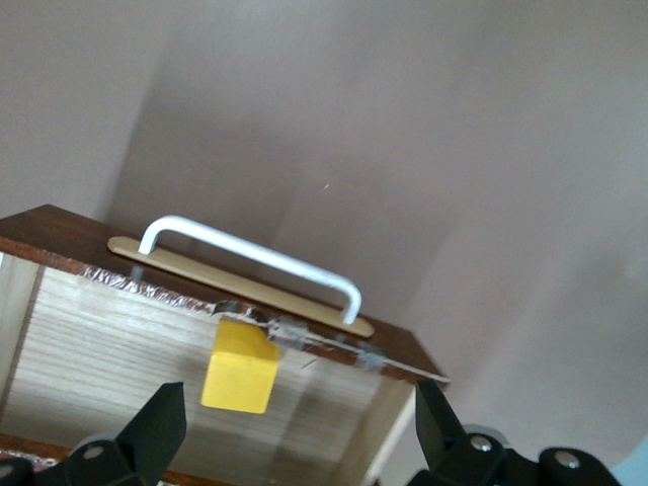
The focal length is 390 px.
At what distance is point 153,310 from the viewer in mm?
316

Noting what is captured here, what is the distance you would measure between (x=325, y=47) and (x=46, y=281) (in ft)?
1.040

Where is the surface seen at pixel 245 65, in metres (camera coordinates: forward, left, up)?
(0.373, 0.077, 0.171)

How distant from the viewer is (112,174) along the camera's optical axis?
0.391 meters

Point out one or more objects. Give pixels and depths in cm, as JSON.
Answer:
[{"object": "block", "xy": [240, 370], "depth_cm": 28.7}, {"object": "handle", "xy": [253, 253], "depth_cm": 28.1}, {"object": "drawer", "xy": [102, 333], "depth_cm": 31.7}]

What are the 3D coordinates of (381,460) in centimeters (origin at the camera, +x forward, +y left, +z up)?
(33.6, -4.7, -18.6)

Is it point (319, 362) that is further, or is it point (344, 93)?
point (344, 93)

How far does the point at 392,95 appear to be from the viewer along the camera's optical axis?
39.8cm

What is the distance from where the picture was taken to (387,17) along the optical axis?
37.4 cm

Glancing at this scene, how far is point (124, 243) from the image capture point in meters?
0.273

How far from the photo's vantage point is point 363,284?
1.530 ft

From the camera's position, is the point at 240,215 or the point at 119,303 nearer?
the point at 119,303

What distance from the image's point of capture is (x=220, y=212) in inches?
16.42

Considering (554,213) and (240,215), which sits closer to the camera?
(240,215)

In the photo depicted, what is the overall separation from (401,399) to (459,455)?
0.783 ft

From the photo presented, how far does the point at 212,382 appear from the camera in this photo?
0.288 m

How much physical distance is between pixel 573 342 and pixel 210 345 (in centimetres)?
48.5

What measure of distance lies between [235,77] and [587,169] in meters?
0.406
